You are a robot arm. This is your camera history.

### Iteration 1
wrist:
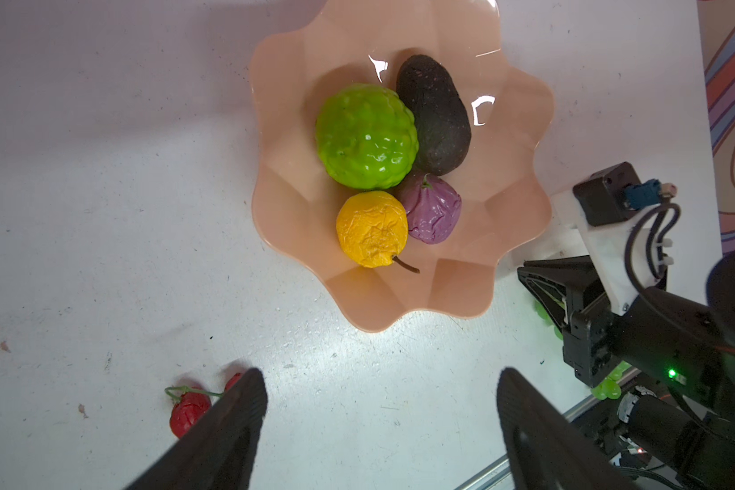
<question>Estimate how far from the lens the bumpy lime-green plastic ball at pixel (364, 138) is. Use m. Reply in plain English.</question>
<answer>The bumpy lime-green plastic ball at pixel (364, 138) sits about 0.198 m away.</answer>

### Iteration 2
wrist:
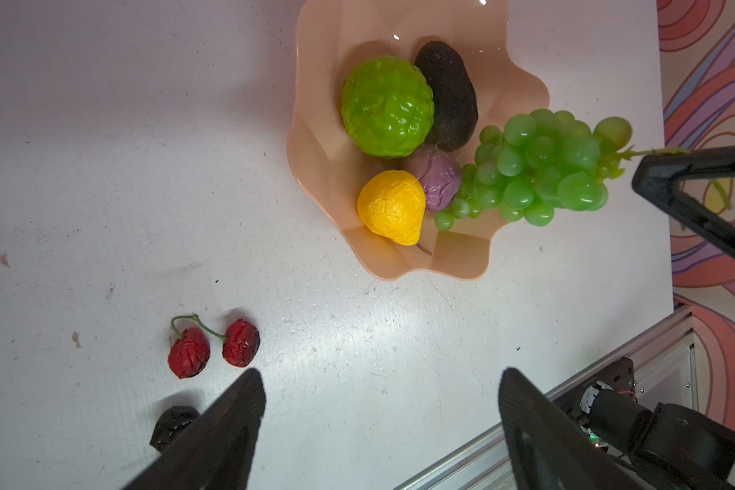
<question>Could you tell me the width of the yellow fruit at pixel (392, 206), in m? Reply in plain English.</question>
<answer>I'd estimate 0.054 m.</answer>
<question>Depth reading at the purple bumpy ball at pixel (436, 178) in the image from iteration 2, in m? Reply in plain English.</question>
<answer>It's about 0.254 m away.</answer>
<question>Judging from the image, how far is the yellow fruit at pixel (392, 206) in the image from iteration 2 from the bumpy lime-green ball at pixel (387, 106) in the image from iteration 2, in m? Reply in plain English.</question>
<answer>About 0.068 m apart.</answer>
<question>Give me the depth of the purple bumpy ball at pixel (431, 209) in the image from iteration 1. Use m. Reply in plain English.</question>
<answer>It's about 0.232 m away.</answer>
